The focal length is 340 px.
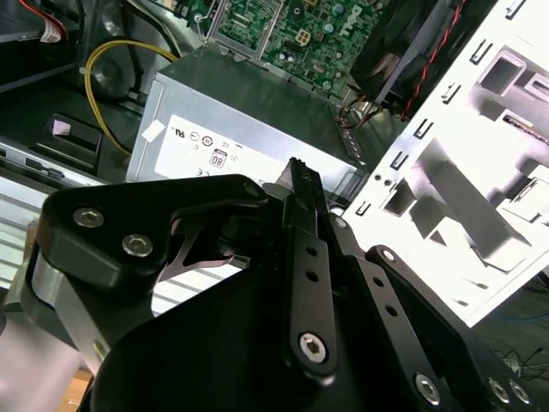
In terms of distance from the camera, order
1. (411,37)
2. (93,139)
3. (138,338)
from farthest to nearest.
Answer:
(93,139) > (411,37) > (138,338)

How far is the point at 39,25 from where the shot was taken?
10.11 inches

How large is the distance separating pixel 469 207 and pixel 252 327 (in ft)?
1.01

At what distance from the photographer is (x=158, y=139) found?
0.21 meters

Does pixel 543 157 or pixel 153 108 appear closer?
pixel 153 108

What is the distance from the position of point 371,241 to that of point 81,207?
408 mm

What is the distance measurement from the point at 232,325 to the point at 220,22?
0.959 feet

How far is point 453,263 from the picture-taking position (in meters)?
0.46

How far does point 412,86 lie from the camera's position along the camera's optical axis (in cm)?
18.8

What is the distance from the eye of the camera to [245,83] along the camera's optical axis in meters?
0.26

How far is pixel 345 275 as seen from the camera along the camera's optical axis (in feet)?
0.33

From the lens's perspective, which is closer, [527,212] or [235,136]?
[235,136]

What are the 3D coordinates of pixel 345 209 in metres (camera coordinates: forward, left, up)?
(0.221, -0.046, -0.004)

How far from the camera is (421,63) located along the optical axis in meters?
0.18

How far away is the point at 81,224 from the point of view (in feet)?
0.24

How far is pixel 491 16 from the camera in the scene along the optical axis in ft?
0.52

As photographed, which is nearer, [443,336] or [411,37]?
[443,336]

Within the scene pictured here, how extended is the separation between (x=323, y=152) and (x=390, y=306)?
139mm

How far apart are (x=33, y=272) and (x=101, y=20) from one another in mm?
314

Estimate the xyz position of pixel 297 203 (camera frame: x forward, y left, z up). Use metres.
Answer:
(0.125, -0.009, 0.000)

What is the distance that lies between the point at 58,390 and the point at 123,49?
15.01 inches

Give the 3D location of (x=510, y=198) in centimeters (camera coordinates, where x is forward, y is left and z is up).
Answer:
(38.7, -27.3, 0.5)

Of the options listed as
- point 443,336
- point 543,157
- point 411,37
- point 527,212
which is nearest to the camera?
point 443,336
